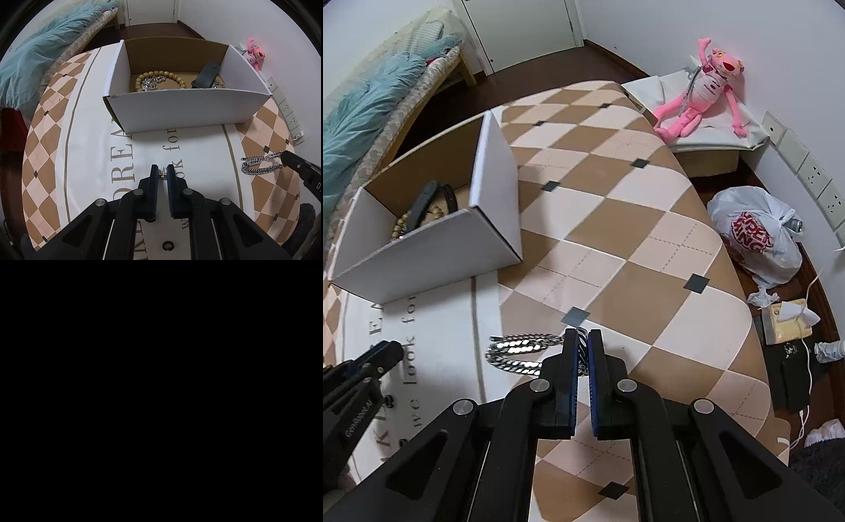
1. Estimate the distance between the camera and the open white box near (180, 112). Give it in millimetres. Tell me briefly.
Close to 118 millimetres.
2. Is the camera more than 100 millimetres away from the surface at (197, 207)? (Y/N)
N
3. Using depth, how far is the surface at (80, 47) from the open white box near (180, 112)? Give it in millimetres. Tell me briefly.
Approximately 665 millimetres.
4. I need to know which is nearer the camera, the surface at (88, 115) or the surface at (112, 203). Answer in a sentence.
It looks like the surface at (112, 203) is nearer.
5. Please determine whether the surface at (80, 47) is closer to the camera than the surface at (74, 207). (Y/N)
N
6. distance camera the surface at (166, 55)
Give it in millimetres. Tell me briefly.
Around 167 millimetres.
